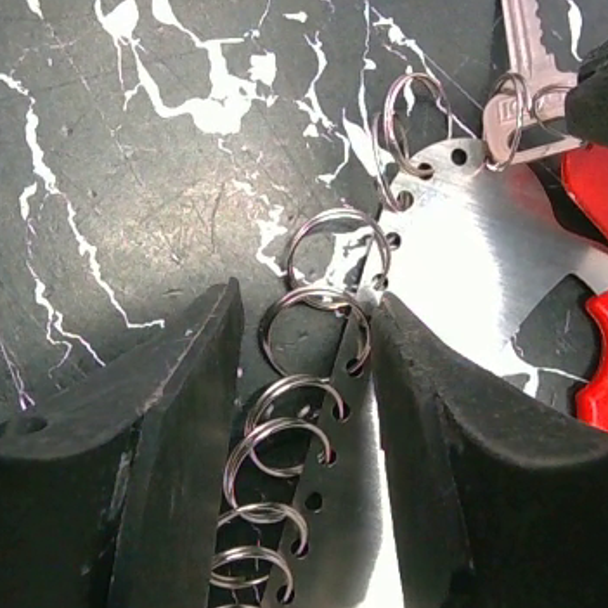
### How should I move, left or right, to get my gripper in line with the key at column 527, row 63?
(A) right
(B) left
(A) right

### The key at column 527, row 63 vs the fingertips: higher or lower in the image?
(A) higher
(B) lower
(A) higher

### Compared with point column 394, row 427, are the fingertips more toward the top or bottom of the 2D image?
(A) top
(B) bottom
(A) top

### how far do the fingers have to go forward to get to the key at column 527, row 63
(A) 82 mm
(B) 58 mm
(B) 58 mm

